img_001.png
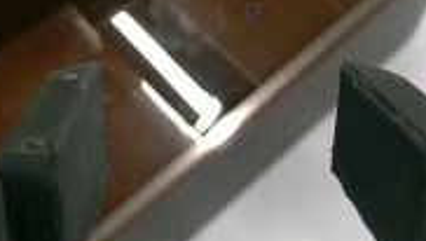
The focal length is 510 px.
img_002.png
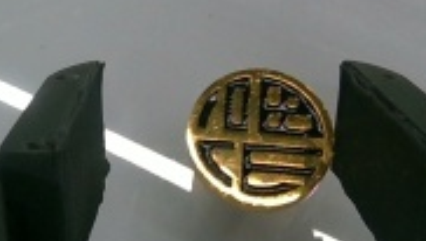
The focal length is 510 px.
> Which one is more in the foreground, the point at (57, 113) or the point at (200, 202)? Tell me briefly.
The closer one is the point at (57, 113).
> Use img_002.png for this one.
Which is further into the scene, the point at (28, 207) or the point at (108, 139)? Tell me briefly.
It's the point at (108, 139).
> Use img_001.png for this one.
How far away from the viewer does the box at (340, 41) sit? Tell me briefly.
Depth: 16.1 centimetres.
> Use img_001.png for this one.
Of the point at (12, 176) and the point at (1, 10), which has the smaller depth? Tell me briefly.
The point at (12, 176).
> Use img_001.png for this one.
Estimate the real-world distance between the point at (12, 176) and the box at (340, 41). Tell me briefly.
Around 11.9 centimetres.
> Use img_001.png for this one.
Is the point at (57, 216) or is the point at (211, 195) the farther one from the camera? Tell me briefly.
The point at (211, 195) is further away.
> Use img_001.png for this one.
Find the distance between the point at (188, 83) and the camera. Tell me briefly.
Roughly 22.1 centimetres.
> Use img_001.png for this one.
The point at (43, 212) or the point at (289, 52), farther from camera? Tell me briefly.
The point at (289, 52) sits farther back.
